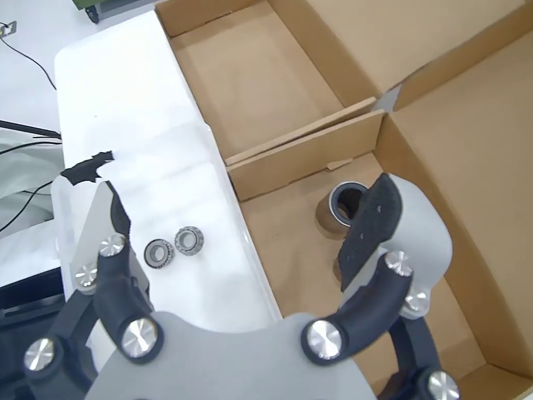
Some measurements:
**In a Ken Burns effect going from the dark cylindrical bearing near (159,252) to the metal cylinder near (336,211), does the view drift left or right?
Options: left | right**
right

**If the image were spun a whole turn in its own plane, would the metal cylinder near (336,211) lie to the left or right of the dark cylindrical bearing near (159,252)?
Options: right | left**
right

